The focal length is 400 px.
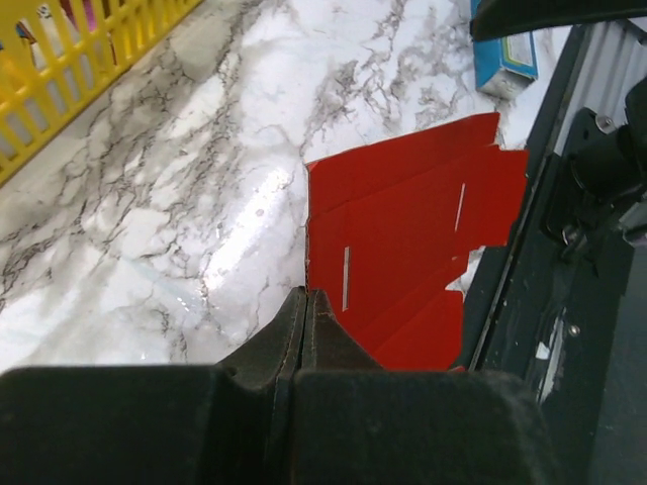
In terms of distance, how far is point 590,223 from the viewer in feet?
1.381

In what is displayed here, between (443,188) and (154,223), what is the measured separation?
0.212 metres

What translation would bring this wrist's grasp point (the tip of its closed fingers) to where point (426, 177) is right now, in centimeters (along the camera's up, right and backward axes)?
(5.7, 6.0, -6.4)

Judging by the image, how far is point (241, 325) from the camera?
295 millimetres

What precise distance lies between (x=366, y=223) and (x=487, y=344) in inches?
9.19

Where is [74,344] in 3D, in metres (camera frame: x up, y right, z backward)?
(-0.064, -0.168, -0.261)

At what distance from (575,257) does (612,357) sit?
0.102m

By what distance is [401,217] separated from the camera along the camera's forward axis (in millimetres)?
207

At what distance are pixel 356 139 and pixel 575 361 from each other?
29.4cm

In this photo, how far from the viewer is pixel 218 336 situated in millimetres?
288

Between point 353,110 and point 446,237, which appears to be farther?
point 353,110

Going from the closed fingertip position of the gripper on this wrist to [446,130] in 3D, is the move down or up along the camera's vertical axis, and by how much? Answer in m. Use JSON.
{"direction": "up", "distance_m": 0.082}

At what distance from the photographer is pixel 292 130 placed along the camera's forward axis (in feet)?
1.185

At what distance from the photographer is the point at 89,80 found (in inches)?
11.21

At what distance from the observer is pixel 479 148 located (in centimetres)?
25.3

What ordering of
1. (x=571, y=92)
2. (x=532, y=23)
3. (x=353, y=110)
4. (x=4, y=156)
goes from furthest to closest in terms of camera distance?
(x=571, y=92)
(x=353, y=110)
(x=4, y=156)
(x=532, y=23)

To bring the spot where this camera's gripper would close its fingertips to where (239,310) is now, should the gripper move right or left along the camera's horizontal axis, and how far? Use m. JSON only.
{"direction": "left", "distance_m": 0.059}

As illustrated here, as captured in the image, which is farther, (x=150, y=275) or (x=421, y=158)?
(x=150, y=275)

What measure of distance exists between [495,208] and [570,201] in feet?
0.628

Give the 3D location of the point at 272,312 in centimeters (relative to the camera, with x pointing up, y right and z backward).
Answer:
(-5.0, -4.1, -30.5)

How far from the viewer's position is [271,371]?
2.91 inches

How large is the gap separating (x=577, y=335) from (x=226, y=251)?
33.7 cm

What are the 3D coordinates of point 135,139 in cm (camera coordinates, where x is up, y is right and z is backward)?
(8.6, -15.3, -31.6)

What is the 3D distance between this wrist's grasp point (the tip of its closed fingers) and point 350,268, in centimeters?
3.7

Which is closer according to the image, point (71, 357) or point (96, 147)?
point (71, 357)

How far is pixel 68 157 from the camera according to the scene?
29.7 centimetres

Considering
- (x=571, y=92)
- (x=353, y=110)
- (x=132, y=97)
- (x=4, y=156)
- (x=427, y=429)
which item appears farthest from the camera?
(x=571, y=92)
